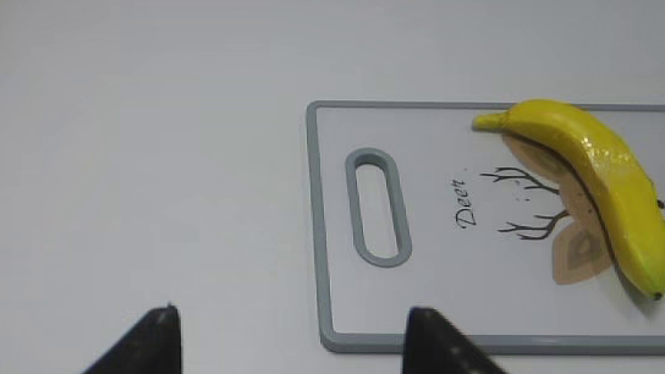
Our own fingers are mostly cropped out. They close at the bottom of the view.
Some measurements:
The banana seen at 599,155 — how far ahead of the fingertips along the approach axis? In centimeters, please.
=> About 32.3cm, forward only.
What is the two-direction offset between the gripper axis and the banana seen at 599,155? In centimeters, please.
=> Move the gripper 22.8cm right and 5.6cm down.
